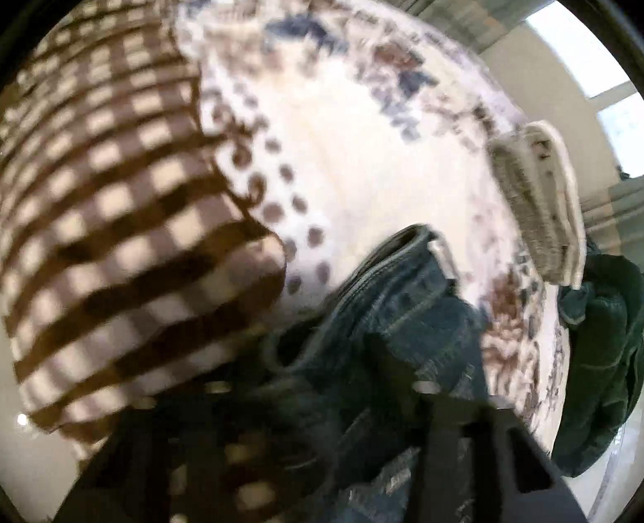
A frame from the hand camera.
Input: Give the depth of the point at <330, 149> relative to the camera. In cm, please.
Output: 17.7 centimetres.
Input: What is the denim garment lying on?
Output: The floral bed cover
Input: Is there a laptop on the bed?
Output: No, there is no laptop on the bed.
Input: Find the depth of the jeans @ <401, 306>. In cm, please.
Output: 13.2 centimetres.
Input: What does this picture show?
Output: A gripper camera looks down at a bed with a floral cover, holding dark blue jeans, a brown and cream checked cloth and a small folded cloth, with a dark green garment by the edge.
